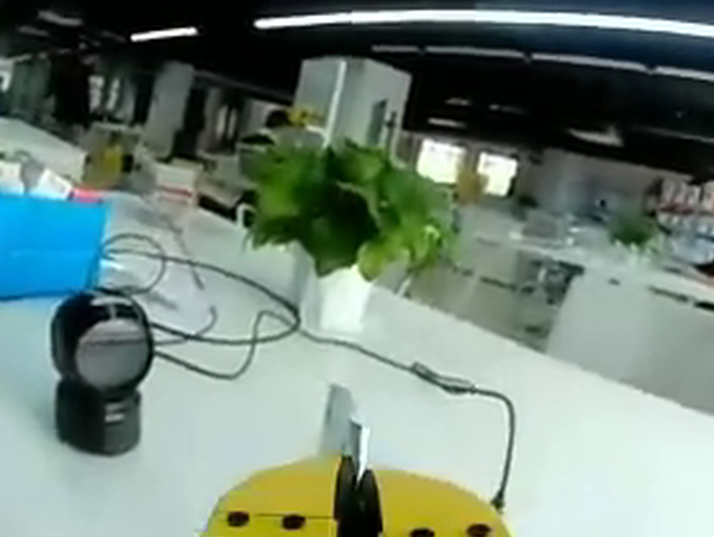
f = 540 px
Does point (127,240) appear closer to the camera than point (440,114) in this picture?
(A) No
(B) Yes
(B) Yes
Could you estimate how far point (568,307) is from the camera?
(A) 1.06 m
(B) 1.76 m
(A) 1.06 m
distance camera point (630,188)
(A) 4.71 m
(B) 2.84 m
(A) 4.71 m
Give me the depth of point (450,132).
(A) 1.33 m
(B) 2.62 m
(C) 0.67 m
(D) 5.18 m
(D) 5.18 m
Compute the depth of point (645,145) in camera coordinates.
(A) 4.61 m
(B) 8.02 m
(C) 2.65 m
(A) 4.61 m
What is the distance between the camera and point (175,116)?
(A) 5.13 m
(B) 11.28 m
(A) 5.13 m
